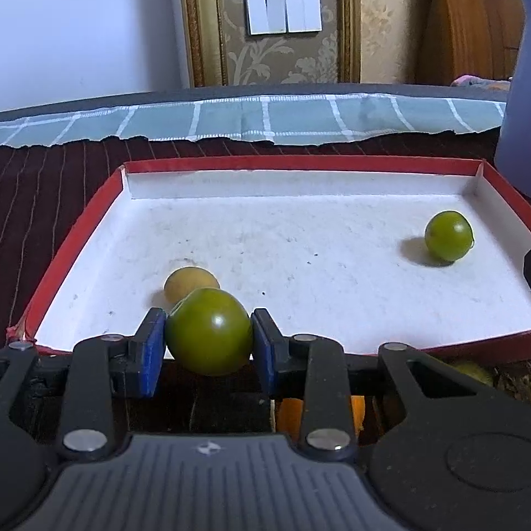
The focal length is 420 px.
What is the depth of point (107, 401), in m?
0.073
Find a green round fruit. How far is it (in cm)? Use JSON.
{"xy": [209, 331], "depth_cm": 13.2}
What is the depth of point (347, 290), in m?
0.240
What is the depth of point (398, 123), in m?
0.471
